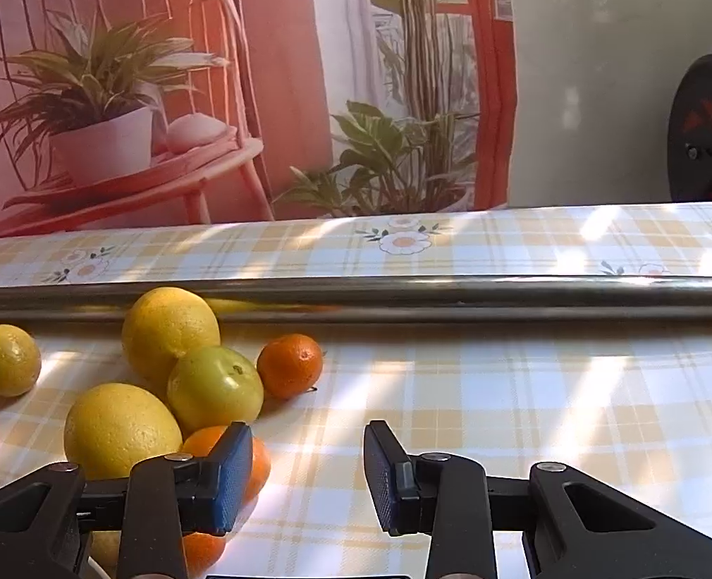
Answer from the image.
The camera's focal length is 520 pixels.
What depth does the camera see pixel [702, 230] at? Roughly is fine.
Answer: 0.38 m.
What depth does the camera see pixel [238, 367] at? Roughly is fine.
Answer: 0.25 m.
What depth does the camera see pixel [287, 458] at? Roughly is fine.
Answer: 0.24 m.
